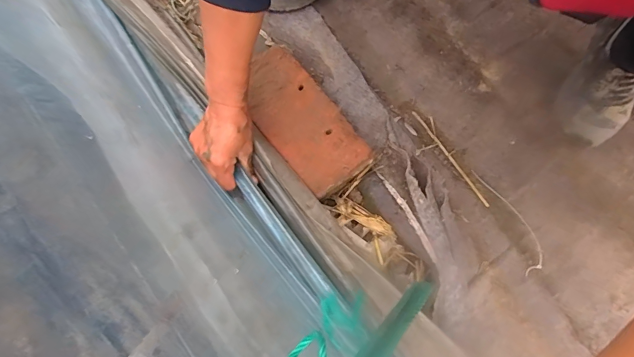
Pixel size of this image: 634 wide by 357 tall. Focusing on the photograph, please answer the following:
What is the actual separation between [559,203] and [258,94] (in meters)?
0.472

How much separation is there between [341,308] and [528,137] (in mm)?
399

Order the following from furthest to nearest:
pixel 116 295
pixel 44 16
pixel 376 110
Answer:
pixel 116 295
pixel 376 110
pixel 44 16

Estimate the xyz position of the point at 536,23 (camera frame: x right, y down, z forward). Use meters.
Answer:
(0.373, -0.263, 0.648)

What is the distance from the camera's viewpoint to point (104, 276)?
723 millimetres

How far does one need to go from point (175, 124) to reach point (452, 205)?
0.408 meters

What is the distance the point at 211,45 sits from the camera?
42.4 centimetres

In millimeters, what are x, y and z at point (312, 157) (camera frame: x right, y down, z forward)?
(-7, -30, 532)

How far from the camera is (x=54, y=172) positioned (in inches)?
30.49

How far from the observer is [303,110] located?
0.555 m

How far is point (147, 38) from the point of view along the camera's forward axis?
0.566 m

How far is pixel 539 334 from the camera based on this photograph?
1.695ft

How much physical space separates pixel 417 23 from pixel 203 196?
0.458m

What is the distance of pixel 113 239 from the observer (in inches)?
28.79

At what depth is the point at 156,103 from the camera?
52.5 cm

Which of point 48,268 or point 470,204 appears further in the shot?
point 48,268

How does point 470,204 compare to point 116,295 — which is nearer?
point 470,204

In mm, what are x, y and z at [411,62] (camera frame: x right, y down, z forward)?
(156, -193, 634)

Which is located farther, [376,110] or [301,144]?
[376,110]

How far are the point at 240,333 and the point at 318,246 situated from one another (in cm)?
15.3

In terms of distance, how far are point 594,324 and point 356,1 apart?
0.606 m

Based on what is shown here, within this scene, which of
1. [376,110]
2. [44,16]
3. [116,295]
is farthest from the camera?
[116,295]

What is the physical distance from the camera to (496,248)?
0.542m
